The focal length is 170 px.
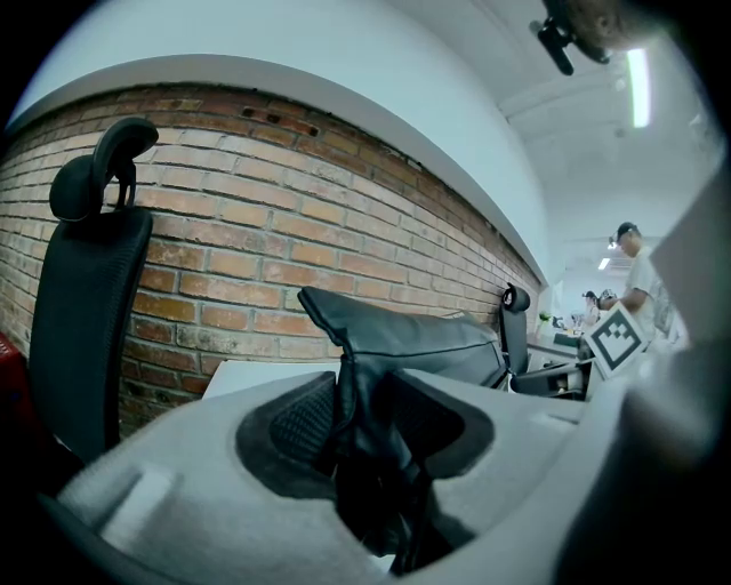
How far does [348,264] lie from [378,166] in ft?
1.082

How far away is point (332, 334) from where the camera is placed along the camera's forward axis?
9.7 cm

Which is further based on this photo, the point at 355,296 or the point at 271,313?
the point at 355,296

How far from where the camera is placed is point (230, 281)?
31.5 centimetres

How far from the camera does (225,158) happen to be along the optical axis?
10.80 inches

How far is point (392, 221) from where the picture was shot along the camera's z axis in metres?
0.505

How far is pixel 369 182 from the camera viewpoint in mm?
458

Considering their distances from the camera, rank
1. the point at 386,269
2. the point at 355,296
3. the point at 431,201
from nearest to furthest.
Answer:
the point at 355,296
the point at 386,269
the point at 431,201

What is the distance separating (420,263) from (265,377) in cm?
55.5

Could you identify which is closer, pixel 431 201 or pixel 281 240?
pixel 281 240

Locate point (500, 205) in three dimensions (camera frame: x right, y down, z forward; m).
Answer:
(0.623, -0.390, 0.623)

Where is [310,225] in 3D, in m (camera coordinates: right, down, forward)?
(-0.131, -0.155, 0.390)

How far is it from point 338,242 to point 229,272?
0.265 meters

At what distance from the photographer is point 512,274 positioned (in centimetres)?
107.9

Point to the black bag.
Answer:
(401, 337)

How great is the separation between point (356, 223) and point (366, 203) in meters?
0.068

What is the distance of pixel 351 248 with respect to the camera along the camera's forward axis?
0.447 metres

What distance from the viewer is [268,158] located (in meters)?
0.324
